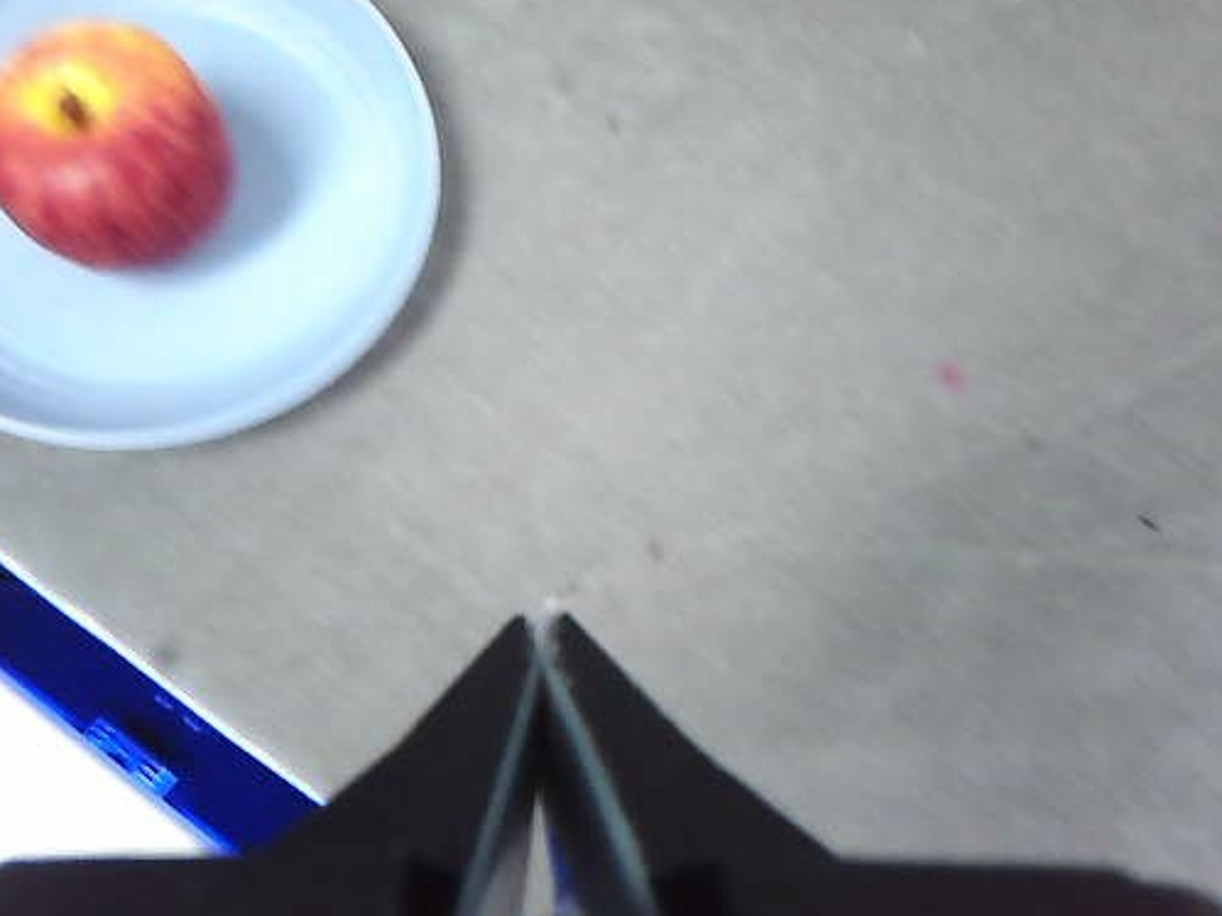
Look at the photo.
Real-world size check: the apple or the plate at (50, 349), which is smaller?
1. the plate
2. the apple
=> 2
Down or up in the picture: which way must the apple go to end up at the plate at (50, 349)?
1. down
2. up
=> 1
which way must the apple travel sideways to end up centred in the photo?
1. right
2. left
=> 1
